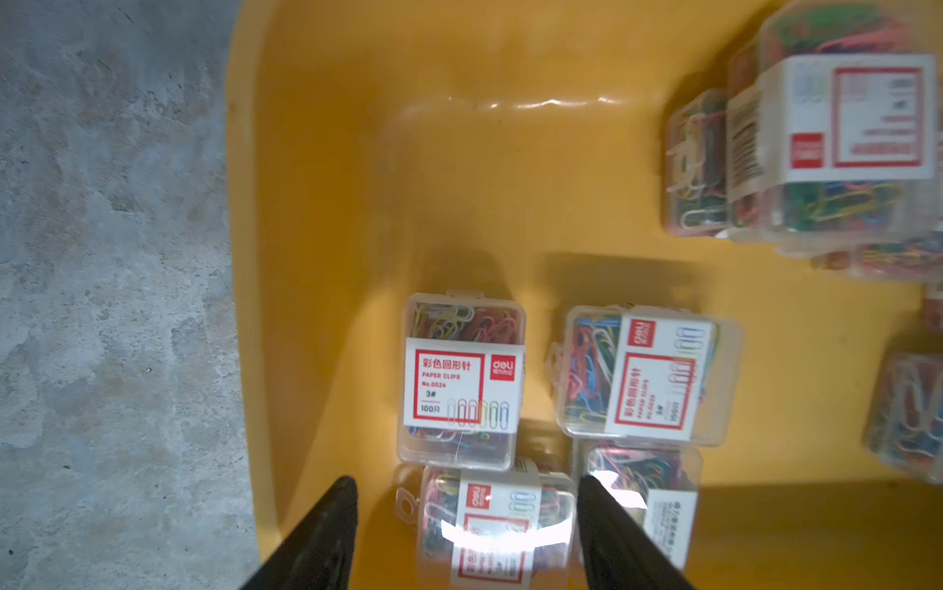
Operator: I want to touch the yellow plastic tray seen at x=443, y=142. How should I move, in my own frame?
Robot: left: 1.0 cm, up: 8.1 cm and forward: 10.2 cm
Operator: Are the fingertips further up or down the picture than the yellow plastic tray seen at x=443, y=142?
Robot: down
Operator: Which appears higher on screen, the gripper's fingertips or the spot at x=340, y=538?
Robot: the gripper's fingertips
